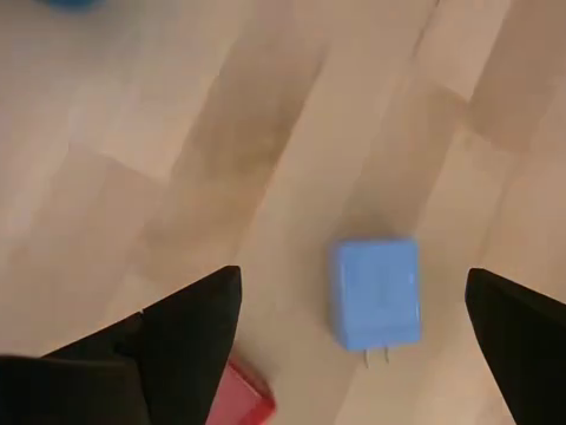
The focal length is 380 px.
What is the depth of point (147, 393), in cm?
6.1
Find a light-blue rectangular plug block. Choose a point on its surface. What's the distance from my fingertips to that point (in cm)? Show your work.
Where the fingertips would meet: pixel (352, 283), depth ≈ 11.0 cm
Light-blue rectangular plug block: pixel (375, 294), depth ≈ 20.2 cm
Forward = object depth - fingertip depth = 20.2 - 11.0 = 9.2 cm
Right of the fingertips ≈ 2.1 cm
Down from the fingertips ≈ 2.2 cm
Straight-line distance = sqrt(forward^2 + right^2 + down^2) = sqrt(9.2^2 + 2.1^2 + 2.2^2) = 9.7 cm
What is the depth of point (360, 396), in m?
0.229
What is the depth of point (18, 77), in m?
0.182
